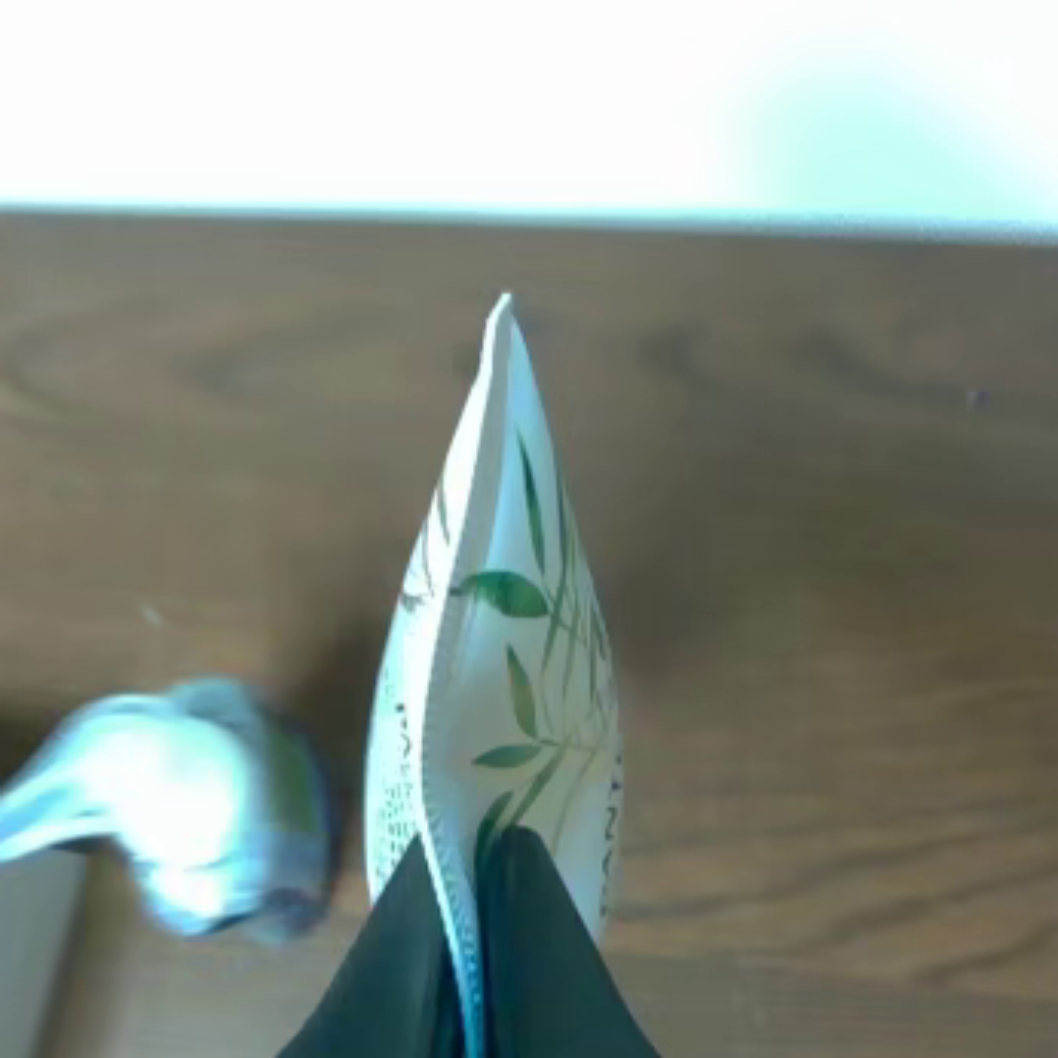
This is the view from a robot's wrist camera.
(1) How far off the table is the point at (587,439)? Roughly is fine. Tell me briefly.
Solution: Measured up from the table, the point at (587,439) is at 0.00m.
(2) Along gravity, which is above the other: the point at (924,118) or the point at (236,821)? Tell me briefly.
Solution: Of the point at (924,118) and the point at (236,821), the point at (236,821) is higher.
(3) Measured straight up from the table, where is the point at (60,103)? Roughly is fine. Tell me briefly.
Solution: The point at (60,103) is 0.07m above the table.
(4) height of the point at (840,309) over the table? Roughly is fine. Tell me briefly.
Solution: Relative to the table, the height of the point at (840,309) is 0.00m.
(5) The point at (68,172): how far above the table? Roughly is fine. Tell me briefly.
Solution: Relative to the table, the height of the point at (68,172) is 0.03m.
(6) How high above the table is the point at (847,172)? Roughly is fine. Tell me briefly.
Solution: The point at (847,172) is 0.04m above the table.
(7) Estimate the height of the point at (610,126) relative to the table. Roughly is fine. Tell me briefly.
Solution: Measured up from the table, the point at (610,126) is at 0.06m.
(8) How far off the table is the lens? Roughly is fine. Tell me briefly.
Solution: The lens's height over the table is 0.41m.
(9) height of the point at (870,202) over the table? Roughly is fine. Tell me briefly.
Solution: Relative to the table, the height of the point at (870,202) is 0.02m.
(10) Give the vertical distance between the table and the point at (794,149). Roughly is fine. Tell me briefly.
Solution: The point at (794,149) is 0.05m above the table.
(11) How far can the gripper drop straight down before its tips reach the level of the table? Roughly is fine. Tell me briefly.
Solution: The tool tip's height over the table is 0.31m.
